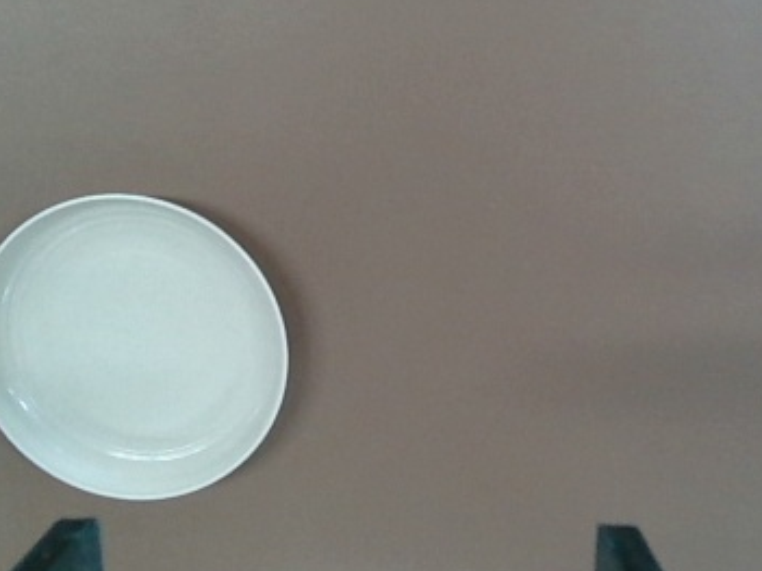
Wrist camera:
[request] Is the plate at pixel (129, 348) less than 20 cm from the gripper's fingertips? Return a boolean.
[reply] False
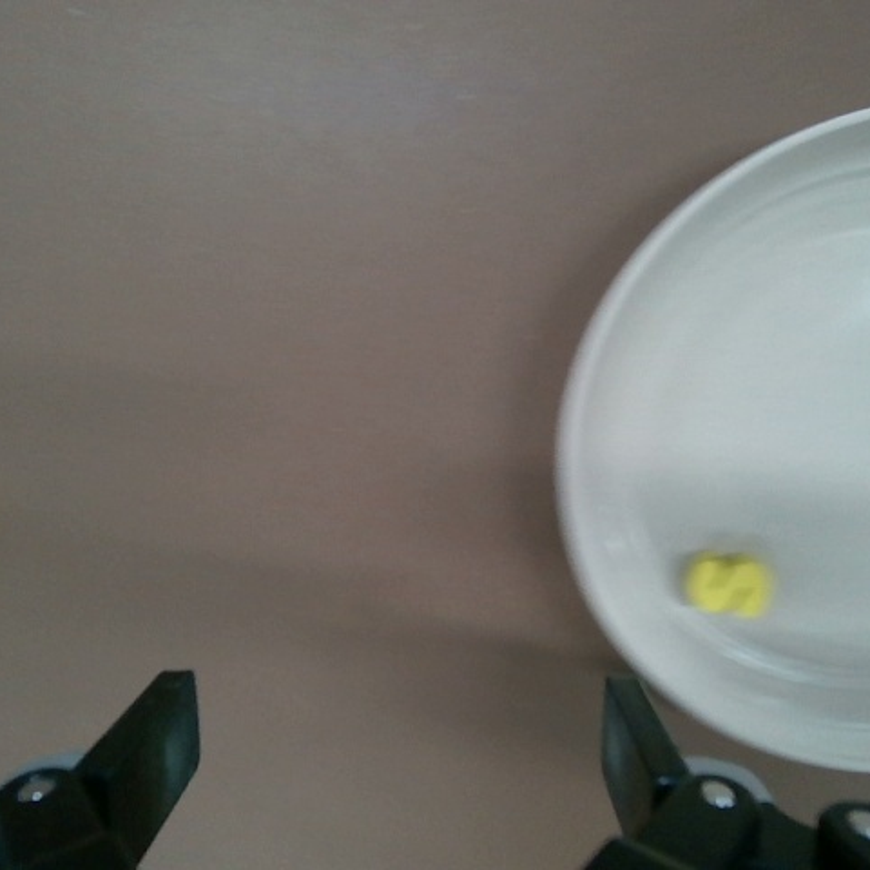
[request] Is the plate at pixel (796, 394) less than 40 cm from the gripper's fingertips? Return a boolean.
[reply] True
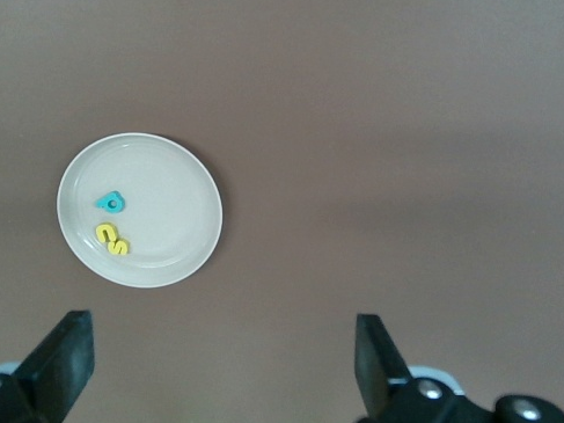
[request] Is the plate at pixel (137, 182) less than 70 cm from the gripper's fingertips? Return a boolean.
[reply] True
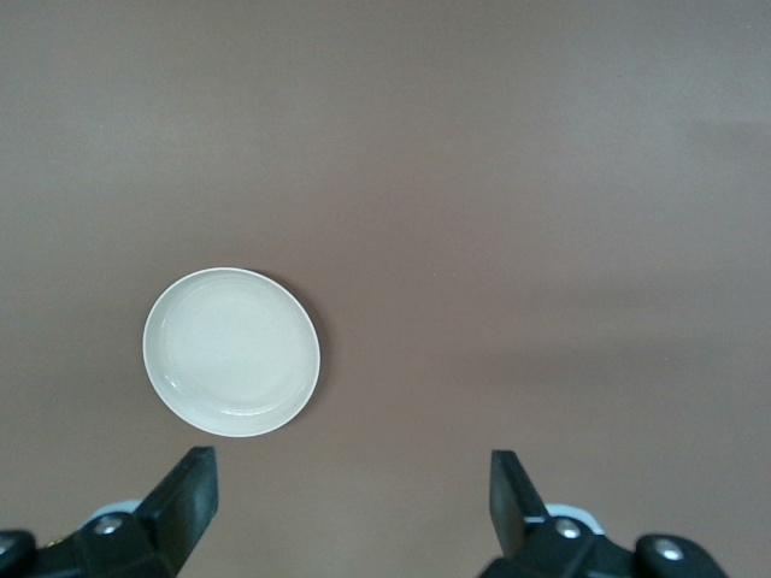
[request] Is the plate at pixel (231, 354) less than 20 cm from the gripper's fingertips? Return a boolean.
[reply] False
